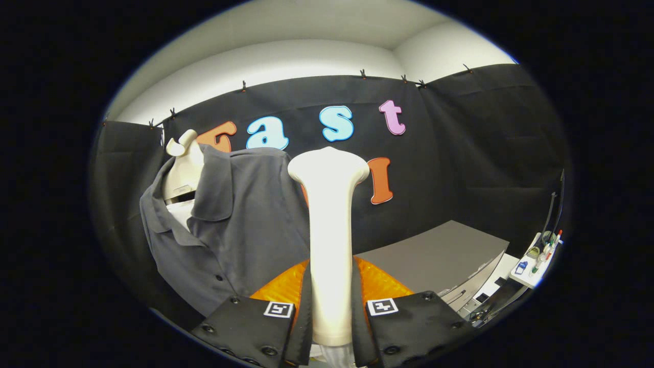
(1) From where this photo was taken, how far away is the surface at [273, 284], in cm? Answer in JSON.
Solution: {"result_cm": 9.0}
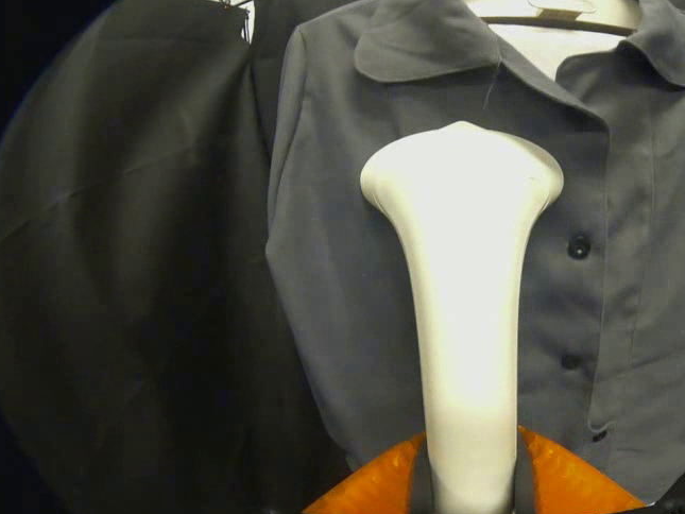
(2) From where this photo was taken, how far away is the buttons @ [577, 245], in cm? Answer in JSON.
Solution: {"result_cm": 19.4}
